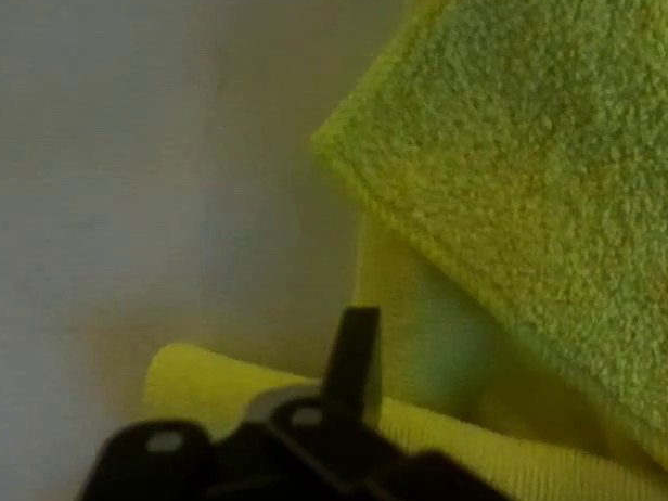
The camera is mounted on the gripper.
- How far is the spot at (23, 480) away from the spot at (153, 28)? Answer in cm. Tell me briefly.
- Best guess: 16.8cm.
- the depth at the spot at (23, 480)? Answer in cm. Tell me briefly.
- The spot at (23, 480) sits about 30.4cm away.
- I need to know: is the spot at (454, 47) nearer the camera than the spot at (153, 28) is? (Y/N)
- Y.
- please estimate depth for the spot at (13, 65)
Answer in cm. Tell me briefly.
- About 26.8cm from the camera.
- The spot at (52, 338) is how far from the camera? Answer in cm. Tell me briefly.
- About 28.6cm.
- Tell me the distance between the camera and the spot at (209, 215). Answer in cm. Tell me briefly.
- About 25.5cm from the camera.
